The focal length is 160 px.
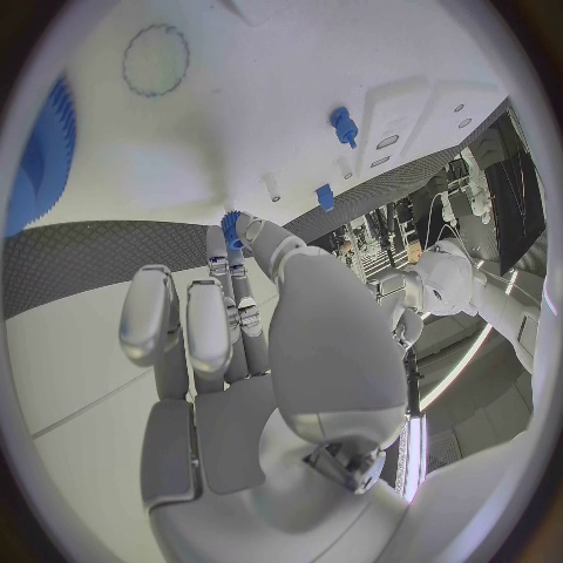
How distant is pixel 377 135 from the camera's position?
99mm

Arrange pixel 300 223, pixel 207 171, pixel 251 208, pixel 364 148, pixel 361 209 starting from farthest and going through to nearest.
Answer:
pixel 361 209
pixel 300 223
pixel 251 208
pixel 364 148
pixel 207 171

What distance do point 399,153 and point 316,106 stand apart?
0.15m

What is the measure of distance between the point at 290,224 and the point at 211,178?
0.709 ft

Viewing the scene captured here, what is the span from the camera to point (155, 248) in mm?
147

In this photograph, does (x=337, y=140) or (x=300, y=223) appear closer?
(x=337, y=140)

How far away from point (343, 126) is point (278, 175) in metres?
0.07

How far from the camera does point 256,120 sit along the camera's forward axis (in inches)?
2.71

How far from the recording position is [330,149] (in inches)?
4.59

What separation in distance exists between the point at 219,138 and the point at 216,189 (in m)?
0.04

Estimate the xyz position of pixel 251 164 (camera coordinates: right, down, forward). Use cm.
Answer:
(-1.8, -6.8, 10.3)

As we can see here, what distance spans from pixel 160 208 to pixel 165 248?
8.2 centimetres

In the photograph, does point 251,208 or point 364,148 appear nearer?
point 364,148

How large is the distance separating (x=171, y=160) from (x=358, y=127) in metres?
0.13

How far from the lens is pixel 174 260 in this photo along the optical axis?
0.20m

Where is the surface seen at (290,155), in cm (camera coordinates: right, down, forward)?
(1.1, -7.9, 11.0)

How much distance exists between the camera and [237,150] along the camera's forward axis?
0.09 m

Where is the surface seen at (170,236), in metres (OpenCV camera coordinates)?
(-0.114, -0.039, 0.146)

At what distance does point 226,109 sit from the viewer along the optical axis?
5.6 cm

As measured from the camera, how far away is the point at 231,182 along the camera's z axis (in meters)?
0.11

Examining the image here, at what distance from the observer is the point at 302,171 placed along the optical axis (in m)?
0.14

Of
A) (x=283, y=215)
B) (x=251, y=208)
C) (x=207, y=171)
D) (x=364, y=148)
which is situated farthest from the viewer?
(x=283, y=215)
